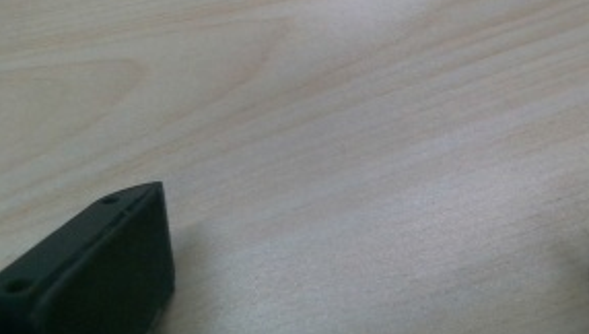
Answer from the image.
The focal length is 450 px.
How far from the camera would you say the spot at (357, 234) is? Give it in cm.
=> Depth: 10.4 cm.
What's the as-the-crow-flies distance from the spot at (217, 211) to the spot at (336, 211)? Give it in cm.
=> 2.9 cm
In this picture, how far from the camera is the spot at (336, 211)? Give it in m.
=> 0.107 m or so.
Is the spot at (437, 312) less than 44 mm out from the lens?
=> no
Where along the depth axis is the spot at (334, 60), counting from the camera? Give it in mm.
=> Approximately 127 mm.
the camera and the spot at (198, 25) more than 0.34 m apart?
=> no
